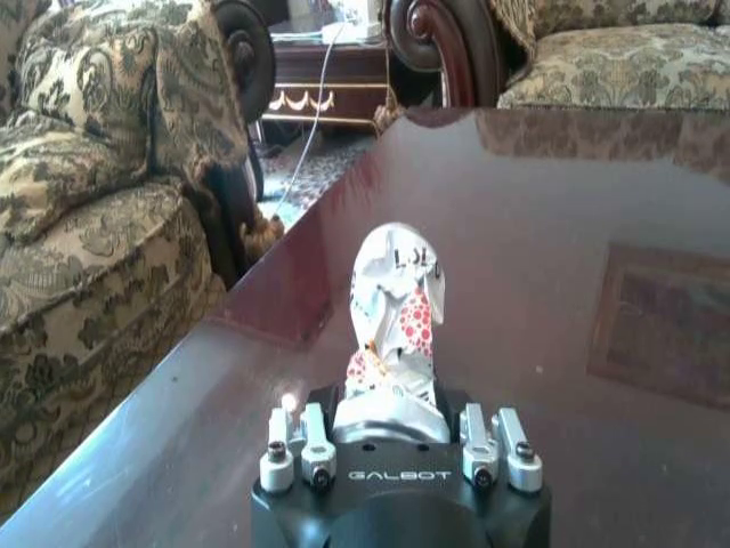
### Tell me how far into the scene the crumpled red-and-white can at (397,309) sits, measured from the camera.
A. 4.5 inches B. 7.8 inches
B

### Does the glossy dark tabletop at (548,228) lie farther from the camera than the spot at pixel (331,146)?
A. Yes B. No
B

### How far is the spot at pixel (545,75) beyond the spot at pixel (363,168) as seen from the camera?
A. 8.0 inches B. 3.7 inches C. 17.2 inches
C

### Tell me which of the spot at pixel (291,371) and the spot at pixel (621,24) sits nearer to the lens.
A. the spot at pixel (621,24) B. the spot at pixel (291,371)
B

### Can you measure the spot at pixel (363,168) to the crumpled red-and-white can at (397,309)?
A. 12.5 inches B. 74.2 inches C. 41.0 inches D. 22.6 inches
A

